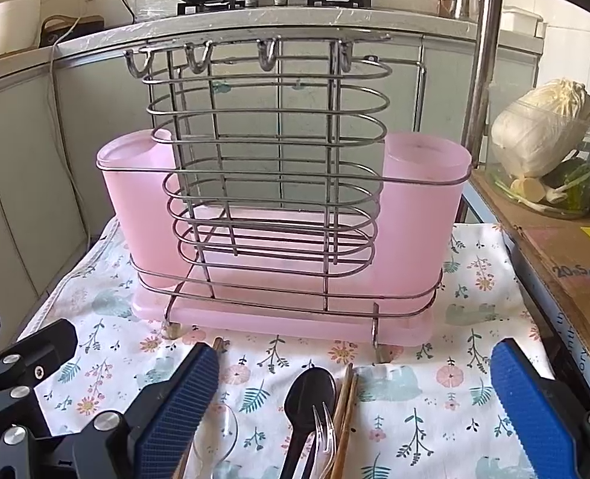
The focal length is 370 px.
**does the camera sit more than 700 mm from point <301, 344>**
Nope

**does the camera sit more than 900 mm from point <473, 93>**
Nope

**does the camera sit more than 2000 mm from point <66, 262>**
Nope

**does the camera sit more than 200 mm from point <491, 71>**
Yep

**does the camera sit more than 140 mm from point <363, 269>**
Yep

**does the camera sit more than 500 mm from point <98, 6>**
Yep

